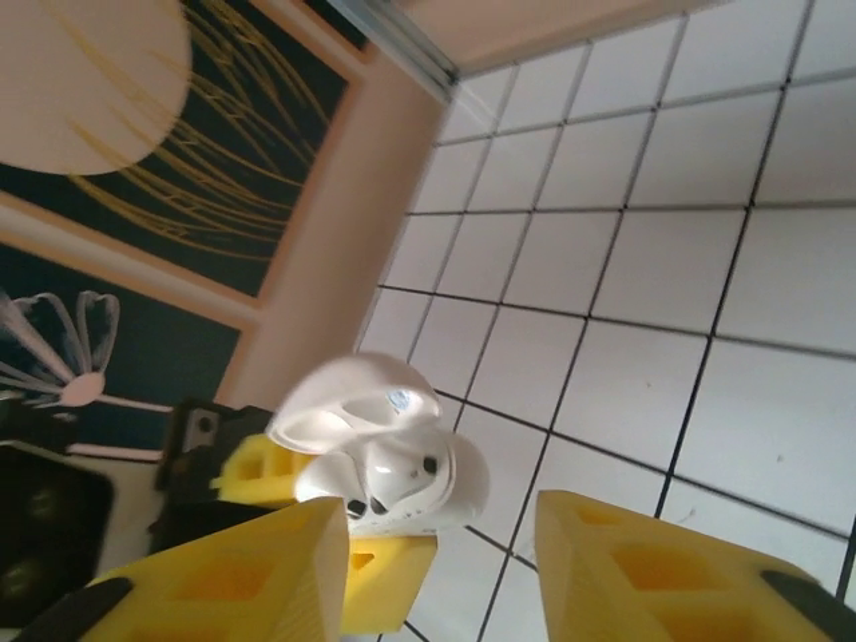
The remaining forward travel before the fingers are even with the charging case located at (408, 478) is 0.02 m.
